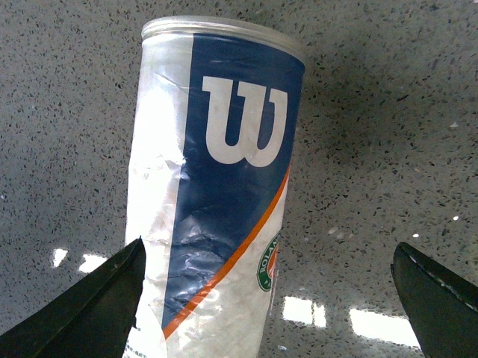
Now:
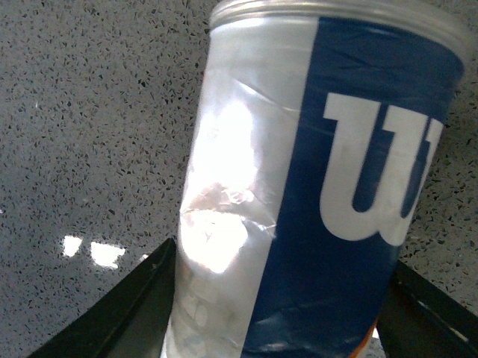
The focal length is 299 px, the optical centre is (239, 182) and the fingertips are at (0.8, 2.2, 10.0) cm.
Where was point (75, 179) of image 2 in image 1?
[66, 165]
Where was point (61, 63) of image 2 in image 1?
[53, 72]
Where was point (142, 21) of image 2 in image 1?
[116, 37]
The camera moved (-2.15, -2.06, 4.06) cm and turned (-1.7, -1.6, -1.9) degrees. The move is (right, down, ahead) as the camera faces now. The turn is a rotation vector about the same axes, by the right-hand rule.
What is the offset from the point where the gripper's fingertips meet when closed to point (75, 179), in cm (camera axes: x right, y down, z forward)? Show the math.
Match in image 1: (66, 165)
Lens distortion: small
Without the rotation = (66, 165) rotated by (1.7, 1.6, 1.9) degrees = (77, 151)
Shift in y = 151 - 179 = -28 px
Pixels from centre = 151 - 182 = -31 px
Depth = (focal length · move down - pixels from centre · move ahead) / shift = (299 · (-2.06) - (-31) · 4.06) / (-28) = (-615.94 - (-125.86)) / (-28) = -490.08 / (-28) = 17.5 cm
Right of the camera = (x - centre x) · depth / focal length = (75 - 239) · 17.5 / 299 = -9.6 cm
Down from the camera = (y - centre y) · depth / focal length = (179 - 182) · 17.5 / 299 = -0.2 cm
From the fingertips = (right, down, depth) - fingertips = (-9.6, -0.2, 17.5) - (0.8, 2.2, 10.0) = (-10.4, -2.4, 7.5) cm
If I closed now, would that point be between the fingertips? no
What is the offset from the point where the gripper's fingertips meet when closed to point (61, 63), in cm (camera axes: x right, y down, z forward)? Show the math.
Match in image 1: (53, 72)
Lens distortion: small
Without the rotation = (53, 72) rotated by (1.7, 1.6, 1.9) degrees = (66, 58)
Shift in x = 66 - 61 = 5 px, too small to triangulate
Depth by eye ≈ 16.5 cm
Right of the camera ≈ -10.0 cm
Down from the camera ≈ -6.7 cm
From the fingertips = (right, down, depth) - fingertips = (-10.0, -6.7, 16.5) - (0.8, 2.2, 10.0) = (-10.8, -8.9, 6.5) cm
If I closed now, would that point be between the fingertips? no
